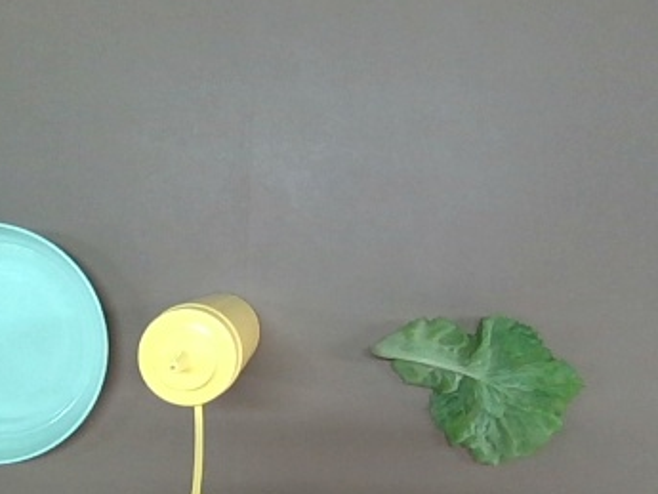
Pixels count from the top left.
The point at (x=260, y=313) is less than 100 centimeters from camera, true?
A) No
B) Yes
B
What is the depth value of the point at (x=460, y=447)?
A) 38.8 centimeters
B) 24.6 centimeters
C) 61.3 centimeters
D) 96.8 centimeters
C
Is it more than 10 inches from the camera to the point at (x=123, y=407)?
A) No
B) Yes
B
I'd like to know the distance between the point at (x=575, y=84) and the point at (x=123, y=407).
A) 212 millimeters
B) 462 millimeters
B
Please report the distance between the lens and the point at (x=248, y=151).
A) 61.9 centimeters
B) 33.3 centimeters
A
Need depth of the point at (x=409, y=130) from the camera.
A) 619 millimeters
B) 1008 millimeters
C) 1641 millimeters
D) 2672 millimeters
A
